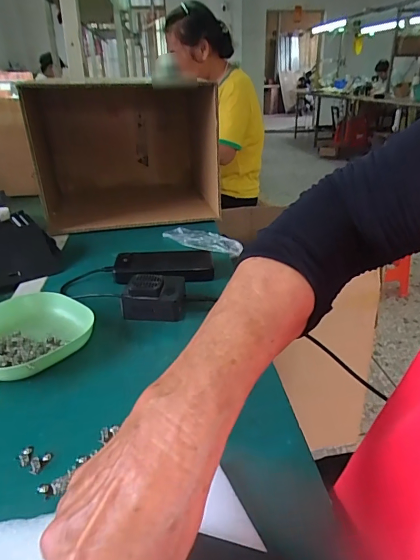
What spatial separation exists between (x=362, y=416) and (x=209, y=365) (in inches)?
50.30

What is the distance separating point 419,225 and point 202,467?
7.71 inches

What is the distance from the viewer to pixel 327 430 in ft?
4.330

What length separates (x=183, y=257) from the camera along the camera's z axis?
2.188ft

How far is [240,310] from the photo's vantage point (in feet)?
0.817

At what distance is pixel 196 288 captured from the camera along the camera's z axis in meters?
0.646

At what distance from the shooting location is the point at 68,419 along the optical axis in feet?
1.279

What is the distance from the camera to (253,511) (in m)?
0.328

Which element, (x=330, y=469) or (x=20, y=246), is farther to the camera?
(x=20, y=246)

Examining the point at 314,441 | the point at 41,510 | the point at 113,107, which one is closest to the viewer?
the point at 41,510

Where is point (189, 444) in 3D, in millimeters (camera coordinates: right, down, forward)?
(-10, 80, 201)

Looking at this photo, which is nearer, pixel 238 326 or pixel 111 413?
pixel 238 326

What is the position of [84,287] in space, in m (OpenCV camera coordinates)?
(-0.190, 0.011, 0.623)

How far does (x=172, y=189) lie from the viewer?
1.205 m

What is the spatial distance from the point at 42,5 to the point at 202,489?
95.17 inches

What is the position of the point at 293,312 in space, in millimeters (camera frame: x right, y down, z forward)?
(51, 20, 251)

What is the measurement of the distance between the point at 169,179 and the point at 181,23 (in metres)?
0.510

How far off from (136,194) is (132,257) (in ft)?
1.677

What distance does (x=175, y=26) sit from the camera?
1.283 meters

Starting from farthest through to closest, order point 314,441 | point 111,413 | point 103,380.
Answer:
point 314,441 > point 103,380 > point 111,413

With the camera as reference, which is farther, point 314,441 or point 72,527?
point 314,441

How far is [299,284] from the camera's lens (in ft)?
0.842

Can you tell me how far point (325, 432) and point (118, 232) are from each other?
3.077 ft
